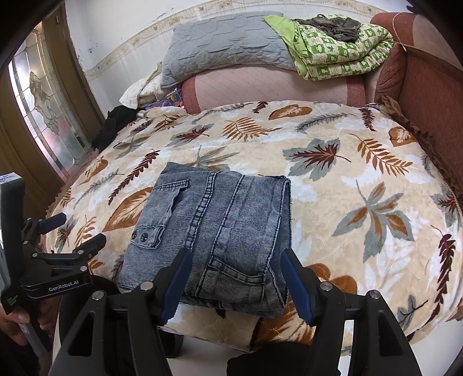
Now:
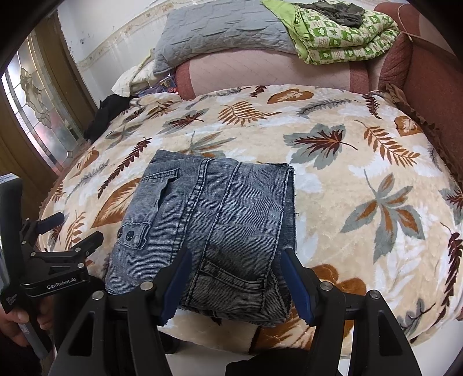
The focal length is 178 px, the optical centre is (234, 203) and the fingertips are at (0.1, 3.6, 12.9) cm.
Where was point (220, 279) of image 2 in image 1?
[225, 274]
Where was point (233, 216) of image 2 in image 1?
[237, 220]
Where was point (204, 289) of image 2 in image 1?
[212, 282]
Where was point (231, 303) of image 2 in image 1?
[235, 294]
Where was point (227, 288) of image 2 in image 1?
[231, 281]
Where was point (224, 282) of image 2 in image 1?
[229, 276]
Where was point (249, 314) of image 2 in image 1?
[251, 304]
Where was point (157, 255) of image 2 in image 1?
[170, 254]
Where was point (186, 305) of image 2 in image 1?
[195, 297]
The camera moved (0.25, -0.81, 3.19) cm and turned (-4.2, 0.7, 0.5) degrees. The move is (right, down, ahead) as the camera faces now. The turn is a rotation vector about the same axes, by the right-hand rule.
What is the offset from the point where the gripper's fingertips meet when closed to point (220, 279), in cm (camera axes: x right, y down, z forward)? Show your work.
In image 1: (225, 274)
Lens distortion: small
Without the rotation = (225, 274) rotated by (4.2, -0.7, -0.5) degrees = (224, 259)
Shift in y = 259 - 279 = -20 px
Pixels from centre = 259 - 203 = 56 px
Depth = (focal length * move down - pixels from centre * move ahead) / shift = (178 * (-0.81) - 56 * 3.19) / (-20) = (-144.18 - 178.64) / (-20) = -322.82 / (-20) = 16.1 cm
Right of the camera ~ -1.4 cm
Down from the camera ~ 7.3 cm
Offset = (right, down, depth) - fingertips = (-1.4, 7.3, 16.1) - (0.1, 3.6, 12.9) = (-1.5, 3.7, 3.2) cm
Would closing now pinch that exact spot? no
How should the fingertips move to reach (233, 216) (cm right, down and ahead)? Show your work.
In image 1: (237, 220)
Lens distortion: small
Without the rotation = (237, 220) rotated by (4.2, -0.7, -0.5) degrees = (235, 207)
Shift in y = 207 - 216 = -9 px, too small to triangulate
Depth ~ 18.2 cm
Right of the camera = (x - centre x) * depth / focal length = (233 - 234) * 18.2 / 178 = -0.1 cm
Down from the camera = (y - centre y) * depth / focal length = (216 - 203) * 18.2 / 178 = 1.3 cm
Offset = (right, down, depth) - fingertips = (-0.1, 1.3, 18.2) - (0.1, 3.6, 12.9) = (-0.2, -2.3, 5.3) cm
Would closing now pinch that exact spot? no
